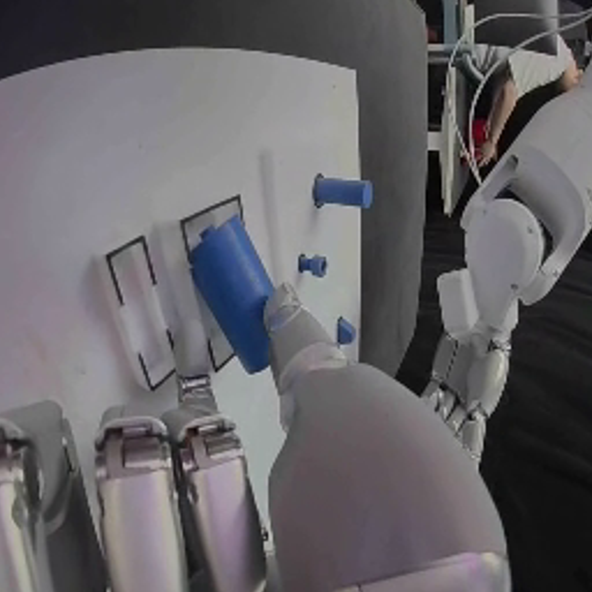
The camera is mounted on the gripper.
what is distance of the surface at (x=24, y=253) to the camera Close to 93 mm.
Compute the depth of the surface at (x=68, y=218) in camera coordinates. Depth: 107 mm.
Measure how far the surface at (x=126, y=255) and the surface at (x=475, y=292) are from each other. Close to 296 mm.
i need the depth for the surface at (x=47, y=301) Estimated at 102 mm.
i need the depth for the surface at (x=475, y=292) 282 mm, roughly.
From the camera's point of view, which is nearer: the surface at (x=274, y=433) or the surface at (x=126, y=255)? It looks like the surface at (x=126, y=255) is nearer.
